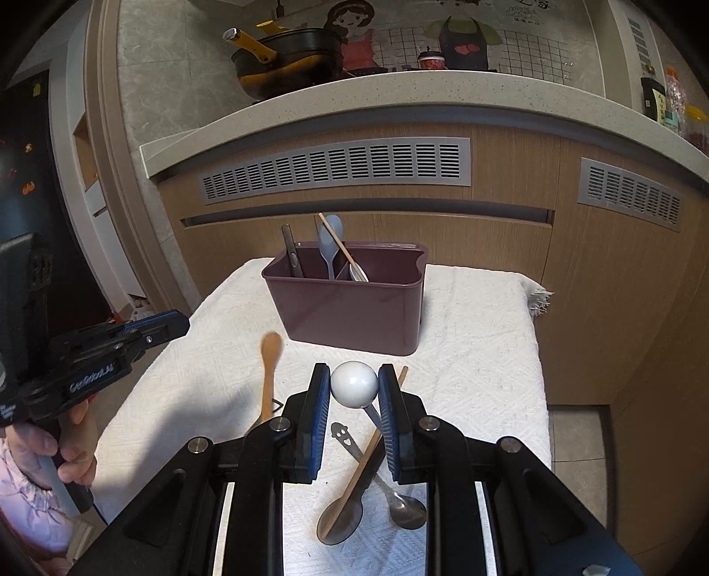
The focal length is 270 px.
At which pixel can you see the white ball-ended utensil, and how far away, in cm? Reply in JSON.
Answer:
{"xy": [355, 383], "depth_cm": 11.0}

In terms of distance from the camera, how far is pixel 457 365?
0.297 meters

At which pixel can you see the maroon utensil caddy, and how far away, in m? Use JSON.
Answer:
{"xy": [350, 306], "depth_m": 0.296}

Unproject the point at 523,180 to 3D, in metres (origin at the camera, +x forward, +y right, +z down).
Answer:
(0.337, 0.267, -0.189)

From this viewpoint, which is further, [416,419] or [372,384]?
[372,384]

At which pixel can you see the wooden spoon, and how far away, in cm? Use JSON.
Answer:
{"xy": [270, 370], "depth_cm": 33.0}

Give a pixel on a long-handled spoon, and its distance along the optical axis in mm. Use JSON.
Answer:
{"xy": [351, 515], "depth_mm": 173}

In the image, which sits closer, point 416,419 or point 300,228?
point 416,419

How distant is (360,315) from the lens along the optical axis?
0.300 m

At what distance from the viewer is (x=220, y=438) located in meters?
0.251

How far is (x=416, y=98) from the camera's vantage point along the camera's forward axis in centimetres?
30.3

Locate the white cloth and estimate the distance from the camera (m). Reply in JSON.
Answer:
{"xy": [478, 355], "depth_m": 0.302}

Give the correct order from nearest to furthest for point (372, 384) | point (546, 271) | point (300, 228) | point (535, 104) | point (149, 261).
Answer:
point (372, 384) < point (535, 104) < point (546, 271) < point (300, 228) < point (149, 261)

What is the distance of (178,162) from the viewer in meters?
0.504

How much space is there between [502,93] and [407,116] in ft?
0.506

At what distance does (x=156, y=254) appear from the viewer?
63.5cm

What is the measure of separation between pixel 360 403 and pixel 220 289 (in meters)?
0.481

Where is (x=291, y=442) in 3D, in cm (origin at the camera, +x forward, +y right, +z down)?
(7.5, -1.9, 4.4)

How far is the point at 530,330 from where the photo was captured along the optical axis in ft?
1.031

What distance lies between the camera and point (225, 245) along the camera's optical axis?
0.642 m

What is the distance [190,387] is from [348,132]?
45.9 cm

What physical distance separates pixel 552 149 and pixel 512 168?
8.2cm
